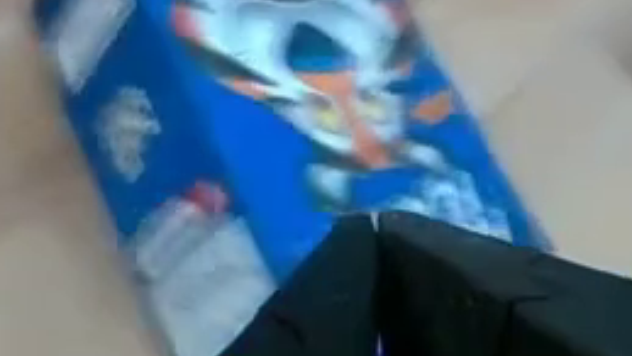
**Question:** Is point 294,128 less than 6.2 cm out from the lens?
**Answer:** No

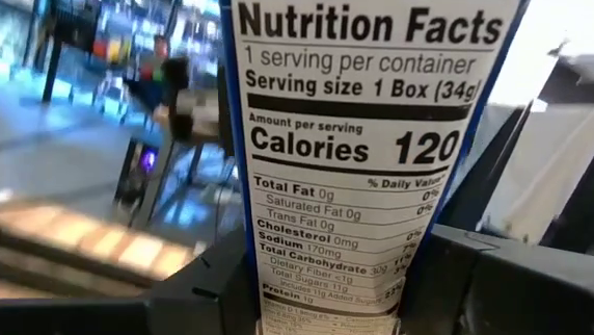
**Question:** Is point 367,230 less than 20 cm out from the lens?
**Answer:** Yes

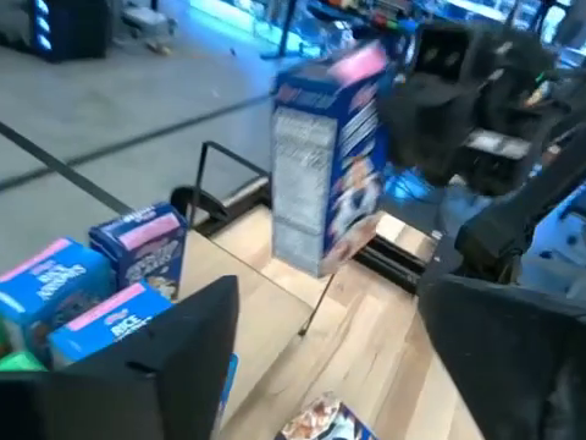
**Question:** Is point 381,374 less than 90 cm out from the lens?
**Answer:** Yes

